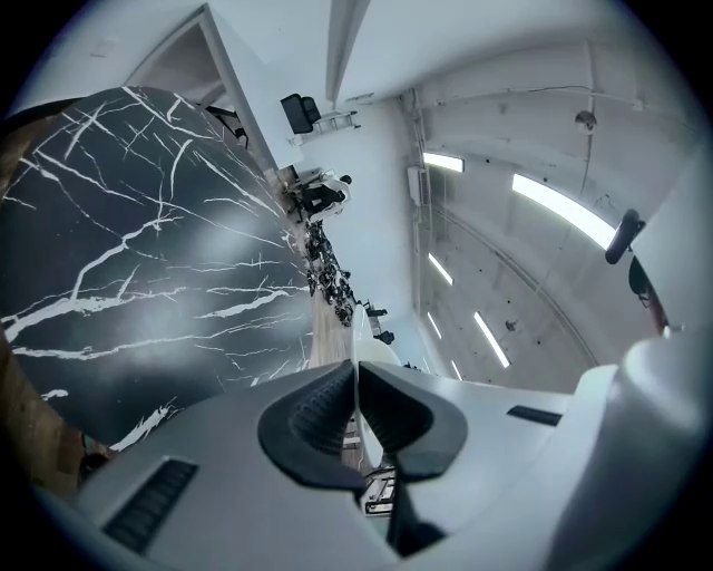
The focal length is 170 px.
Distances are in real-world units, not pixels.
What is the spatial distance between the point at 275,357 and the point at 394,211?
193.49 inches

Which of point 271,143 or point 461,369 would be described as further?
point 461,369

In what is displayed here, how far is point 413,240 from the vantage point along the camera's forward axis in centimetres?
521.6

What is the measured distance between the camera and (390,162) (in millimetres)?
3723

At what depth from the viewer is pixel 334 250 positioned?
194.36 inches

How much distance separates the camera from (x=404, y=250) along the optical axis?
17.706ft

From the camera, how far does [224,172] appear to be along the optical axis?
31.7cm

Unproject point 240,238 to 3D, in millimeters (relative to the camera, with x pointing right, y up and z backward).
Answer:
(-274, 103, -345)

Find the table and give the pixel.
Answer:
(145, 279)

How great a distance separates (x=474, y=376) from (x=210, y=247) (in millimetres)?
6986

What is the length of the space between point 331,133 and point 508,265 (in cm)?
453.9

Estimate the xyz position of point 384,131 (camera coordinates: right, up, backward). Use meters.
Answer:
(0.694, 3.634, -3.223)

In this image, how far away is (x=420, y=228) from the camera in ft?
15.27

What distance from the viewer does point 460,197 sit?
3027mm

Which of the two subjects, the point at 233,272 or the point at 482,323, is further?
the point at 482,323

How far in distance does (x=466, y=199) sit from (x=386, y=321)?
4.69 m

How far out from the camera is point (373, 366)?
9.5 centimetres

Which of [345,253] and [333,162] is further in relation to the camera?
[345,253]
